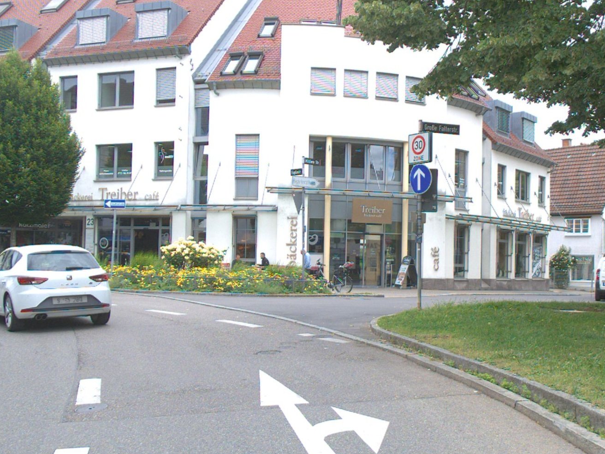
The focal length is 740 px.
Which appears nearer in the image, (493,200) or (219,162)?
(219,162)

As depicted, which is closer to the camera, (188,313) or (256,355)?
(256,355)

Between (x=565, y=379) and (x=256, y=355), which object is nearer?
(x=565, y=379)

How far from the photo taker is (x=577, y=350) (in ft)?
28.6

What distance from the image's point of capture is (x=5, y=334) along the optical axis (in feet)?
42.9

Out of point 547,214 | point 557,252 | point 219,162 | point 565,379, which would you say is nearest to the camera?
point 565,379

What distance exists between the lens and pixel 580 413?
6.07m

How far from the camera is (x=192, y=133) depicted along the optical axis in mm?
34070

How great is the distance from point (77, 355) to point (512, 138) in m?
33.8

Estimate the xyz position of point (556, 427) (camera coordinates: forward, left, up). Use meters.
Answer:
(6.13, -2.13, -1.60)

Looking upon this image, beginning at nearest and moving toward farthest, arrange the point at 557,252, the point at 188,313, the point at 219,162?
the point at 188,313, the point at 219,162, the point at 557,252

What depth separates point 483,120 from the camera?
121 ft

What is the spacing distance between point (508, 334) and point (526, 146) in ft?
110

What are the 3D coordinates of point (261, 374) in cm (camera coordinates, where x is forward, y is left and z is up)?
(870, 48, -165)

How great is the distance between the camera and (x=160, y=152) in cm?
3431

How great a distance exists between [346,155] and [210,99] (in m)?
6.50

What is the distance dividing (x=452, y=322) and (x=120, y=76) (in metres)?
27.5

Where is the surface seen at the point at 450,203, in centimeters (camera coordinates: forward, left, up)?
(3466, -696, 107)

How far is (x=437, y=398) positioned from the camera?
7.31m

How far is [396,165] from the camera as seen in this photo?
37679 mm

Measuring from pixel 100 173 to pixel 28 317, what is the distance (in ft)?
78.7

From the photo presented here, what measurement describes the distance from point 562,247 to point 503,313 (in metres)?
38.4

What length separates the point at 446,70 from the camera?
9.49 m
